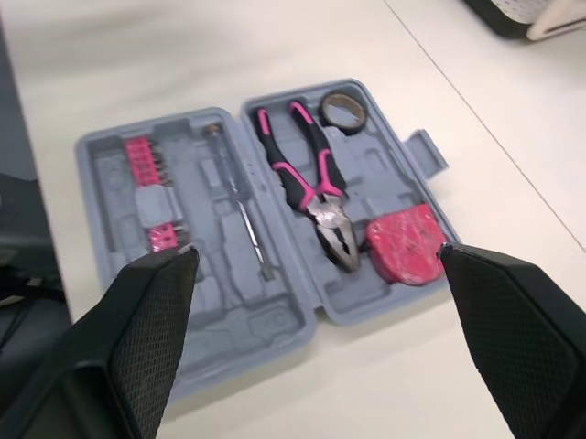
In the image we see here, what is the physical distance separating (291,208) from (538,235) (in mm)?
223

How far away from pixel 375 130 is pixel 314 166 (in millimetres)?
72

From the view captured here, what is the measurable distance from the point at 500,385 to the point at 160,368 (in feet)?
0.235

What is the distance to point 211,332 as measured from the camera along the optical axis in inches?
9.02

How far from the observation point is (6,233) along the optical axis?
33.1cm

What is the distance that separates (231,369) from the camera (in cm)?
21.5

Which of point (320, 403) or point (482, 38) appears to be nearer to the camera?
point (320, 403)

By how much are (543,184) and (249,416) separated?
0.334m

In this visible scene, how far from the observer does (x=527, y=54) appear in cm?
43.2

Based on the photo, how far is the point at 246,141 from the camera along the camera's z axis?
28.6cm

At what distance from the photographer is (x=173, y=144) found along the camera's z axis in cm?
28.4

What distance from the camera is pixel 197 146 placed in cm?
28.5

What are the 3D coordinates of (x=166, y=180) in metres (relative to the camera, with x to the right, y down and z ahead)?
(-0.098, -0.033, 0.267)

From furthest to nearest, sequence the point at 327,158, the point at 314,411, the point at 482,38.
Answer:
1. the point at 482,38
2. the point at 327,158
3. the point at 314,411

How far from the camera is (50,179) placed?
10.49 inches

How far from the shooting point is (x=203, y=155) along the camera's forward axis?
28.2cm

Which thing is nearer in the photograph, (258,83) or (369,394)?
(369,394)

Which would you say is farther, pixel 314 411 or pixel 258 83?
pixel 258 83

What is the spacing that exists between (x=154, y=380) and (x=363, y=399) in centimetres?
19.5

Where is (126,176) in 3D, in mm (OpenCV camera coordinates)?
(-129, -37, 269)

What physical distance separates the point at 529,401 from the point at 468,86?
39.6 cm

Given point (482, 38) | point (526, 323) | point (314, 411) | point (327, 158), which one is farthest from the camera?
point (482, 38)

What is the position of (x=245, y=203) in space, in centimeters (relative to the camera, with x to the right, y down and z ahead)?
(-3.8, -1.6, 26.6)
